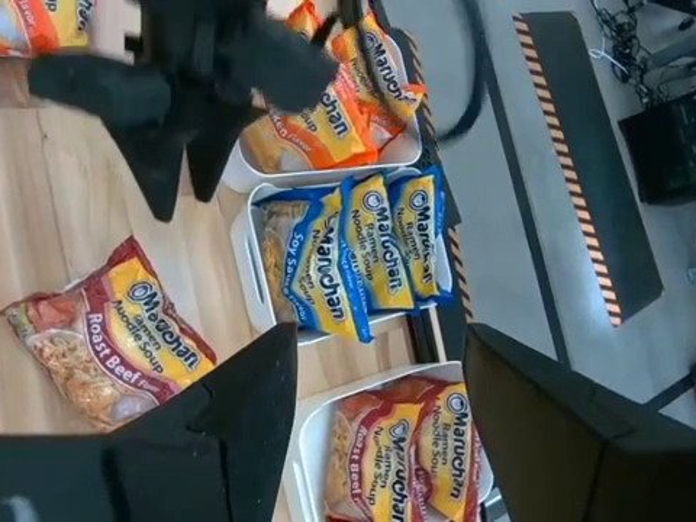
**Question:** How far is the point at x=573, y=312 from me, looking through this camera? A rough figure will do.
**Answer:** Around 78 inches

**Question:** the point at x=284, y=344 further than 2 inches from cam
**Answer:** Yep

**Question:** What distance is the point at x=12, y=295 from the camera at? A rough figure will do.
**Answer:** Around 14 inches

